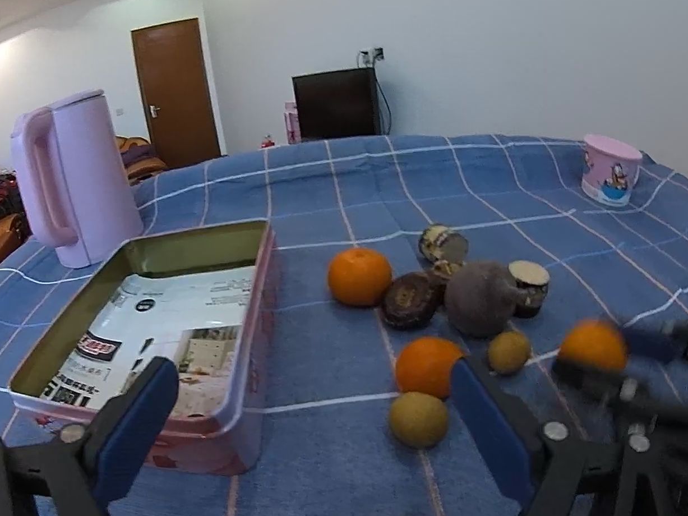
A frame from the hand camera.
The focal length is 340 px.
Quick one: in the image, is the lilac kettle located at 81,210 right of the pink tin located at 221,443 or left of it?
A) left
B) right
A
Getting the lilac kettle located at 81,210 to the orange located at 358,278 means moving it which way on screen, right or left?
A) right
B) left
A
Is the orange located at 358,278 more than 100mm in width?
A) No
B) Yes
A
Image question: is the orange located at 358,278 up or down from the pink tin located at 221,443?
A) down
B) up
B
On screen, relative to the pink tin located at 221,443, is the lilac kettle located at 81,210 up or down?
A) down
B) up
B
